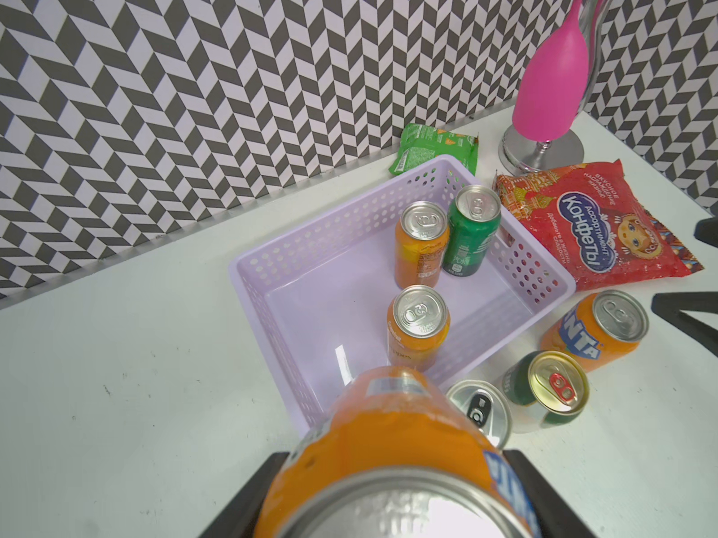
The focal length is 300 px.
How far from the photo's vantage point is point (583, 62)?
354 millimetres

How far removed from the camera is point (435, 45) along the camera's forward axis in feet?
1.596

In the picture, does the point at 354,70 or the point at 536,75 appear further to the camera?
the point at 354,70

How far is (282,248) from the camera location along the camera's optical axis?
1.328 ft

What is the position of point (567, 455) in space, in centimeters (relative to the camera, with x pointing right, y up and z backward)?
(24.3, -20.3, -32.2)

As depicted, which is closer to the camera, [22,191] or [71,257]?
[22,191]

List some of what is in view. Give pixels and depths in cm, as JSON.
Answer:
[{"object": "orange can", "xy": [384, 433], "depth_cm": 6.7}]

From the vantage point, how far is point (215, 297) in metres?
0.448

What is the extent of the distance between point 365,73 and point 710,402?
0.622 meters

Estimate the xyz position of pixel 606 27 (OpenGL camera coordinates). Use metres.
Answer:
(0.491, 0.452, -0.595)

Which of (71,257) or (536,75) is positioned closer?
(536,75)

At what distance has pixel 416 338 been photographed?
0.949 feet

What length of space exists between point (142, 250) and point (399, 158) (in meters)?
0.446

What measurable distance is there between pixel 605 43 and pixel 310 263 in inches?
28.48

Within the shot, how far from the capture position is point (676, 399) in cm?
34.3

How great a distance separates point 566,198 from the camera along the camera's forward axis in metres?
0.446

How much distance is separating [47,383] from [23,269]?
6.46 inches

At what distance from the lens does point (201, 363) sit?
0.402m
